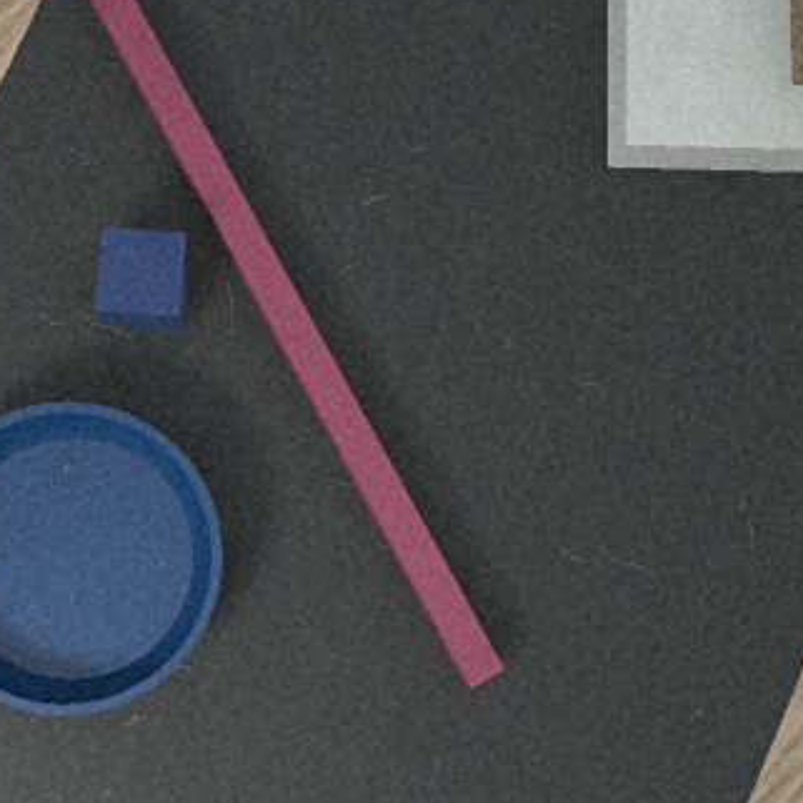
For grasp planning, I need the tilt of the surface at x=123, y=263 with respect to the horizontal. 0 deg
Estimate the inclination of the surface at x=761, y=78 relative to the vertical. 90 deg
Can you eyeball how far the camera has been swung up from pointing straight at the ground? 9 deg
